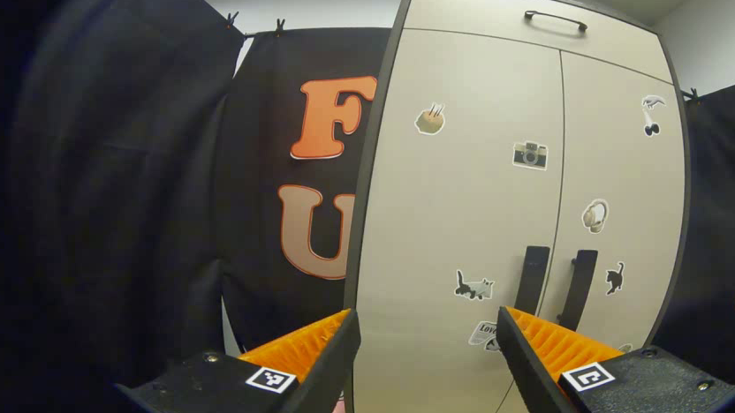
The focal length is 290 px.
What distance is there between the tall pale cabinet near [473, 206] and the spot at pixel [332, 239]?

0.603 meters

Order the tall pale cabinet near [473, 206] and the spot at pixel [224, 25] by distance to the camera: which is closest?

the tall pale cabinet near [473, 206]

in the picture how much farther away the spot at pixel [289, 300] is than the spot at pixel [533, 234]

0.595 meters

